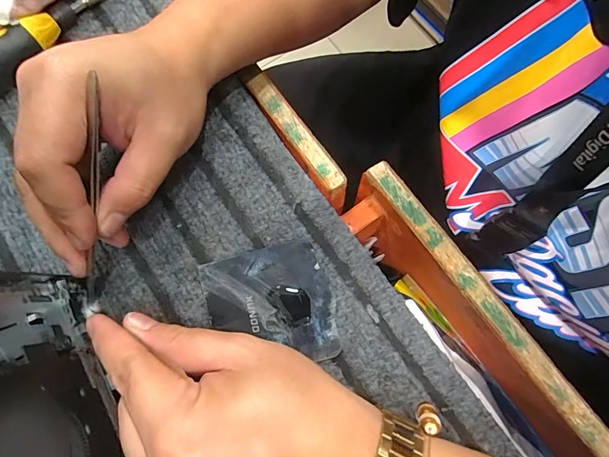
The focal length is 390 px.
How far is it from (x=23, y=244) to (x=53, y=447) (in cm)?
15.4

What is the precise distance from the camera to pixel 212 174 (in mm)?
279

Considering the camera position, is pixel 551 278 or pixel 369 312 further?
pixel 551 278

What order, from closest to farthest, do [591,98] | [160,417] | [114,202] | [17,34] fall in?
[160,417] < [114,202] < [591,98] < [17,34]

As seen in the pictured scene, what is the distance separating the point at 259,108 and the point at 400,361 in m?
0.202

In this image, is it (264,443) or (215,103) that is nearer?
(264,443)

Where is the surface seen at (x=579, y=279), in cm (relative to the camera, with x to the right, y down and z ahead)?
(18.9, 3.5, 27.1)

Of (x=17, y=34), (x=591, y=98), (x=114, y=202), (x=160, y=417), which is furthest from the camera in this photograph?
(x=17, y=34)

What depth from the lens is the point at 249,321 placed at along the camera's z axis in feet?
0.820

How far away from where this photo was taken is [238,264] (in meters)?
0.259

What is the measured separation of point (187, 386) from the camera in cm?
16.8

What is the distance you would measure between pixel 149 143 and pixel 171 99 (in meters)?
0.028

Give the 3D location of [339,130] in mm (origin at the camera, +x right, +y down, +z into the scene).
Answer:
(44, -123, 493)

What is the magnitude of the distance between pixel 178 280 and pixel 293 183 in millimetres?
101

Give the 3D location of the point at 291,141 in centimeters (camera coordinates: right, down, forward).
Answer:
(-1.0, -6.3, 28.9)

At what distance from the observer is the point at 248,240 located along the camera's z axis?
10.47 inches

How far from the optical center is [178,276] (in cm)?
25.9

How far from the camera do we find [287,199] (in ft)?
0.897

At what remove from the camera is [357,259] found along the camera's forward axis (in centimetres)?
26.2

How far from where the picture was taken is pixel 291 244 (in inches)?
10.39

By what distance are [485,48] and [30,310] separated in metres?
0.323

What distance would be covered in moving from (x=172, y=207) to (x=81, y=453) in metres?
0.151
